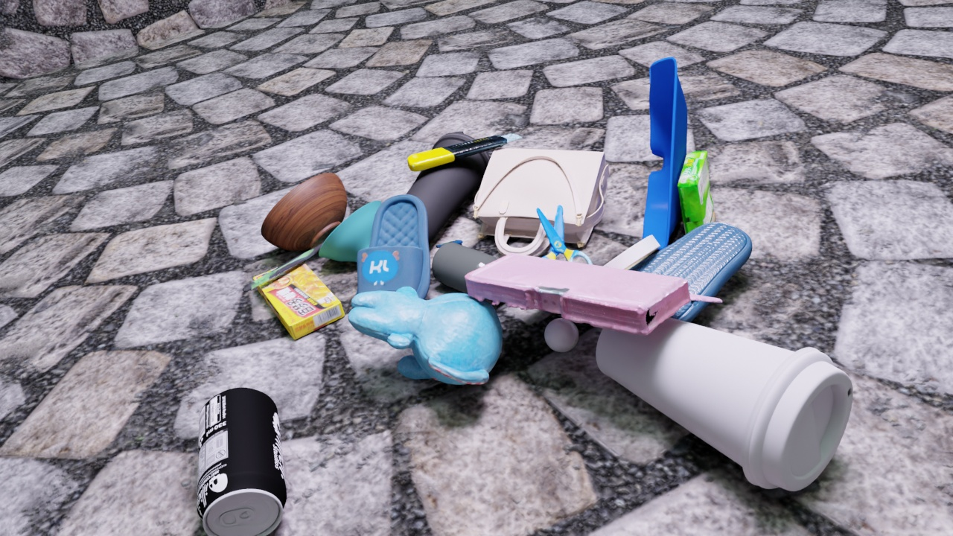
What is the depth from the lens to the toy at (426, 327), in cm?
78.1
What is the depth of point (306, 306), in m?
0.941
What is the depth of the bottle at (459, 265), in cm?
91.5
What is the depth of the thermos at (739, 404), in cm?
66.6
